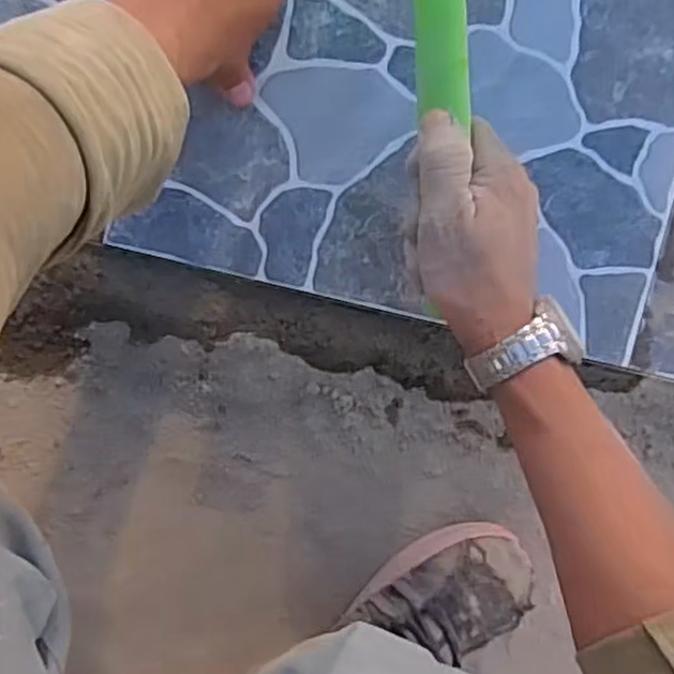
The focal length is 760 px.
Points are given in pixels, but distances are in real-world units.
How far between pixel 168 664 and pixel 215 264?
0.319 meters

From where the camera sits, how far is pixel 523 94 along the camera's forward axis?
1.813ft

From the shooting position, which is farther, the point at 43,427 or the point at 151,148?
the point at 43,427

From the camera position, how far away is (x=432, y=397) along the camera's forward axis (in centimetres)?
59.3

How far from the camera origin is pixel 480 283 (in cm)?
39.7

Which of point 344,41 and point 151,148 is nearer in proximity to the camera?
point 151,148

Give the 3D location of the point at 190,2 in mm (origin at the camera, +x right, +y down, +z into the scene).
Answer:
(-74, -167, 376)

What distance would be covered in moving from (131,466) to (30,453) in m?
0.075

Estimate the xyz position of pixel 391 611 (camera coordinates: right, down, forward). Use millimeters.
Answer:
(39, 202, 557)

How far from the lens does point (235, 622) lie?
60.1 cm

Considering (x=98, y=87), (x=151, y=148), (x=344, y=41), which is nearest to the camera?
(x=98, y=87)

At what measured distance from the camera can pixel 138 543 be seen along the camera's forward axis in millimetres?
576

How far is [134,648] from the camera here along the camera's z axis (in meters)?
0.584

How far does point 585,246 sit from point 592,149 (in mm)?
71

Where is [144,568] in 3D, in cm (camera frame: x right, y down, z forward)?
(-15.0, 17.9, 57.9)

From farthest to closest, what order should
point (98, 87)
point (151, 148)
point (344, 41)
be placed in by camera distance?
point (344, 41) → point (151, 148) → point (98, 87)

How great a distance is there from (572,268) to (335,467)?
0.236 metres

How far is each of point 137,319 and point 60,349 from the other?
0.217ft

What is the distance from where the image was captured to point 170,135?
32.6cm

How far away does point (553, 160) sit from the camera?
1.841ft

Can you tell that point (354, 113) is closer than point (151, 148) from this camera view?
No

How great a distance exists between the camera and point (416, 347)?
0.572 m

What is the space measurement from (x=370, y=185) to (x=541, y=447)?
24.0cm
